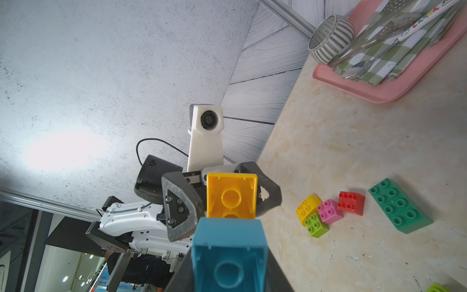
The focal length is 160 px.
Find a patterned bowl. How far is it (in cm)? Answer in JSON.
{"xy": [333, 34], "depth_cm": 39.7}
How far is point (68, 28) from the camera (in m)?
0.578
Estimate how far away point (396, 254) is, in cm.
21.6
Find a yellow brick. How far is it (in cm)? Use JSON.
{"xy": [307, 208], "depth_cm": 34.8}
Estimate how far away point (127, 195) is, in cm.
77.3
